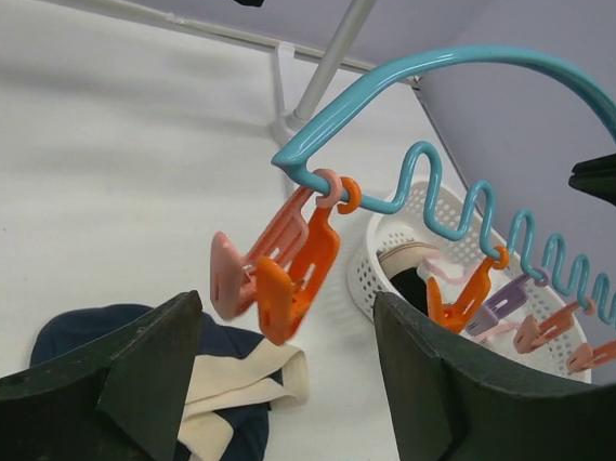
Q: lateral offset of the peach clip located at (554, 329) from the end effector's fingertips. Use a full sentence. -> The left/right displacement of the peach clip located at (554, 329) relative to the tool tip is 0.193 metres to the right.
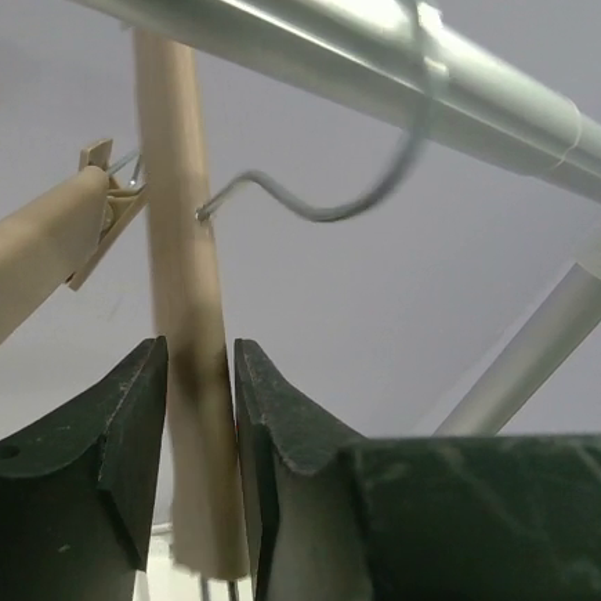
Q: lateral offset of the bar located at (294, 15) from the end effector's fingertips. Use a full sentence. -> The left/right displacement of the bar located at (294, 15) relative to the tool tip is 0.017 metres to the right.
